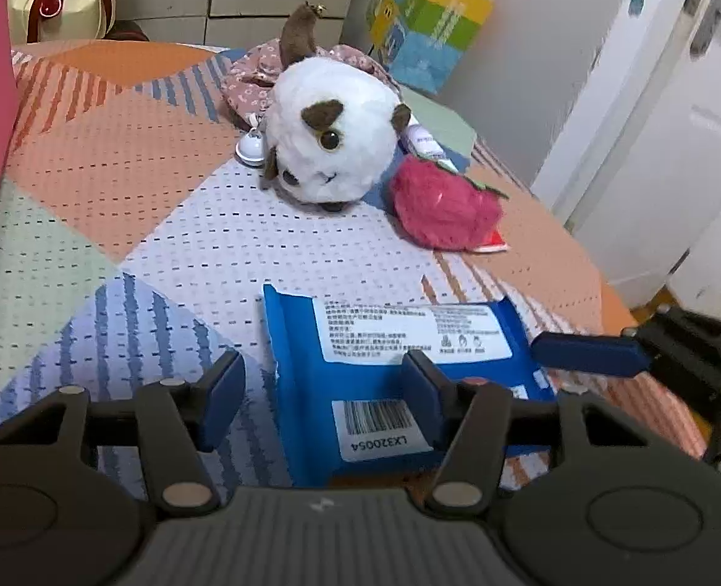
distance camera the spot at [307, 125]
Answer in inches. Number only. 8
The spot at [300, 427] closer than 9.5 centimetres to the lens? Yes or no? No.
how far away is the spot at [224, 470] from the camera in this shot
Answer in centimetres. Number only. 15
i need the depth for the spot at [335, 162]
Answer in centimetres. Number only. 21
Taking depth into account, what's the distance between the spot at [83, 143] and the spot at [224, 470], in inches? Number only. 8
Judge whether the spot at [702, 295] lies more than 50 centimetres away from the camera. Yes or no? Yes.
